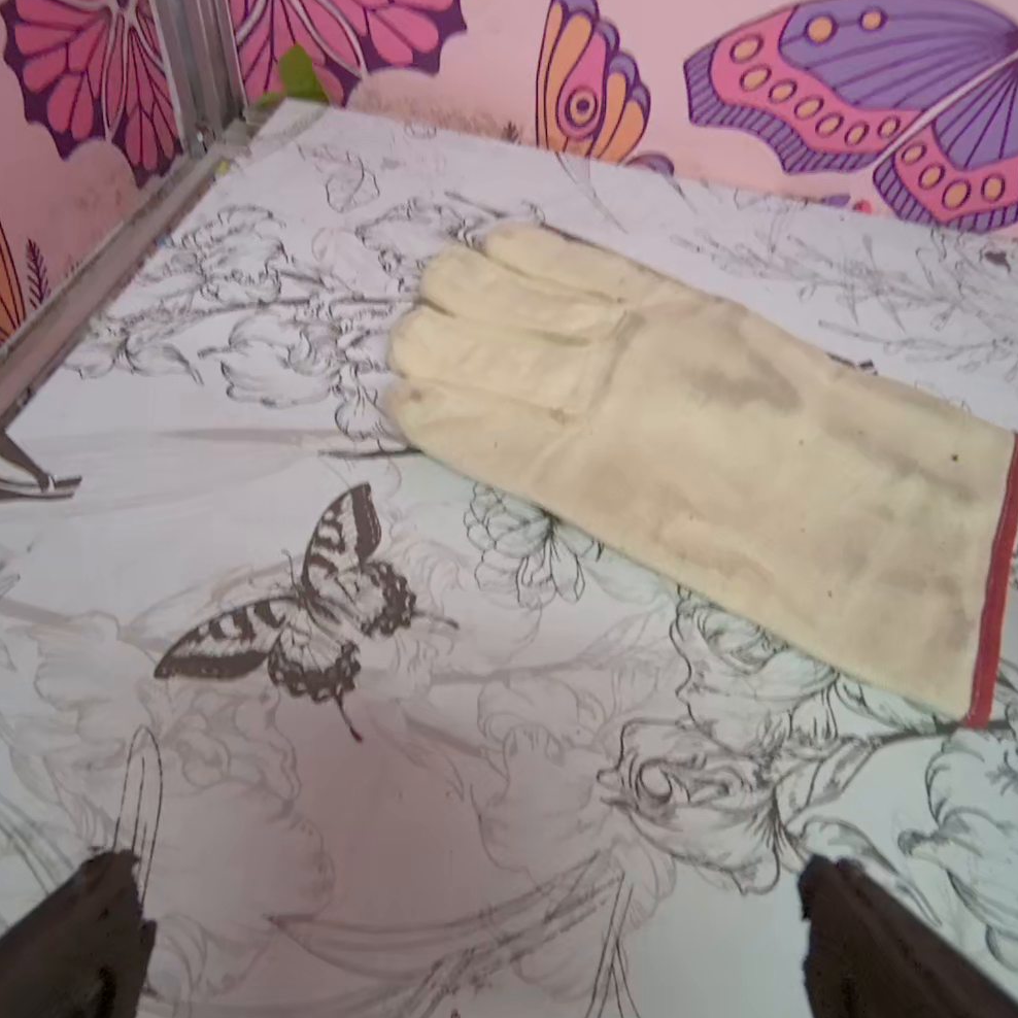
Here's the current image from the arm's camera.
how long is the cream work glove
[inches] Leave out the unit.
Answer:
9.4
